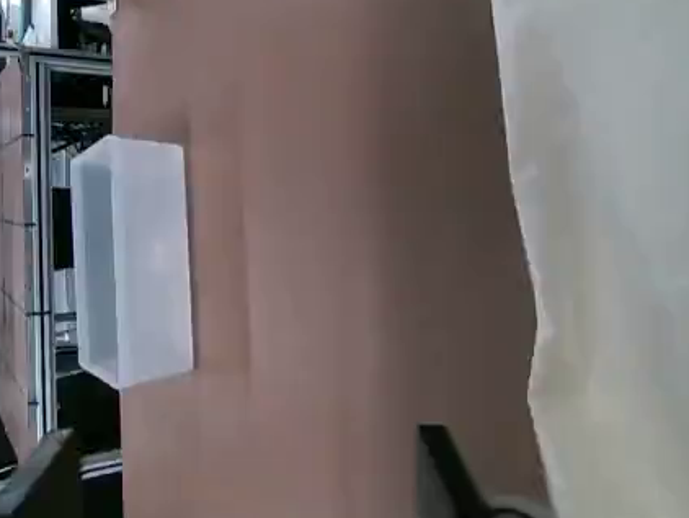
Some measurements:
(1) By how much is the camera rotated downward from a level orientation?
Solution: 36°
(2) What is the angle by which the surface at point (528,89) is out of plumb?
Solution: 88°
